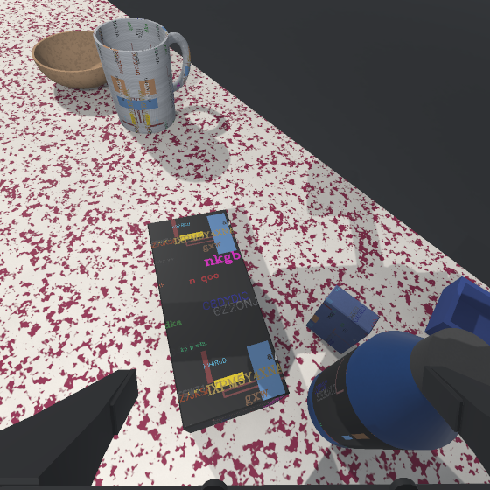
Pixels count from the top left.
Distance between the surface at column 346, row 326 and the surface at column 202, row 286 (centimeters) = 11
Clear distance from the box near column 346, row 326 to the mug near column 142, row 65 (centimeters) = 28
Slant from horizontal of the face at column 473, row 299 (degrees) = 90
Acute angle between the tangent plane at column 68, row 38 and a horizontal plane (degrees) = 82
